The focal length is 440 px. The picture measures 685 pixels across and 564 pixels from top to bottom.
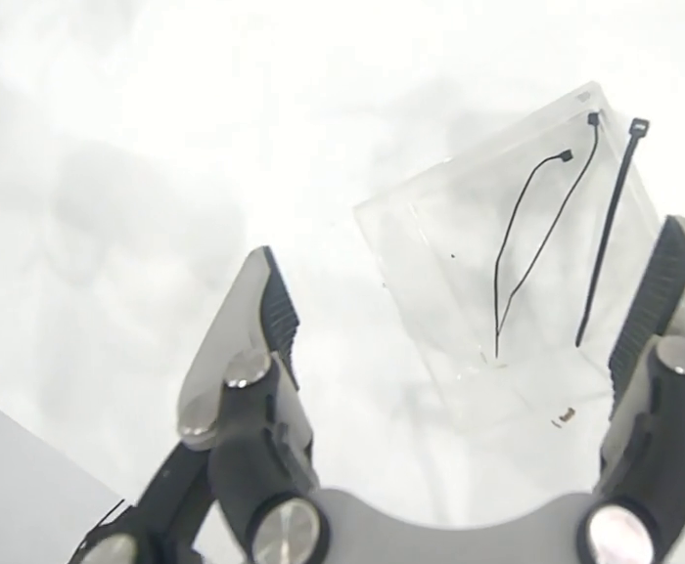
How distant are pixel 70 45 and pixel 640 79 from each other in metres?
0.288

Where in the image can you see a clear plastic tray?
(421, 228)

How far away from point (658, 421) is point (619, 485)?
13 mm

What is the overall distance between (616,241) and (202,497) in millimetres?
147

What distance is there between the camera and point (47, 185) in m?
0.306

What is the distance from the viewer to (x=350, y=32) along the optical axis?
181mm

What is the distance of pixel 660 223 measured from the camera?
0.135 metres

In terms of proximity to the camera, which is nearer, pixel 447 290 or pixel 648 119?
pixel 648 119

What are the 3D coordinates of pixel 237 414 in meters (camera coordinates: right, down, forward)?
(-0.018, 0.024, 0.092)

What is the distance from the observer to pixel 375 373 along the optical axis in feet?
0.721

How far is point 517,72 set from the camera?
0.148 m

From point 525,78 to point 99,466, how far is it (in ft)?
1.144

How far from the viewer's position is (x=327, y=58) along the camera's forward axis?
189mm

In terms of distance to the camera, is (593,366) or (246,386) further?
(593,366)

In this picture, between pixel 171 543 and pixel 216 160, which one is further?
pixel 216 160

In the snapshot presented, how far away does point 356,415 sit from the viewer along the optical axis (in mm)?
233

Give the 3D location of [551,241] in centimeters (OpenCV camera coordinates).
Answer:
(8.3, -1.6, 15.9)

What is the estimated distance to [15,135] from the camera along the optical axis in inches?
12.21
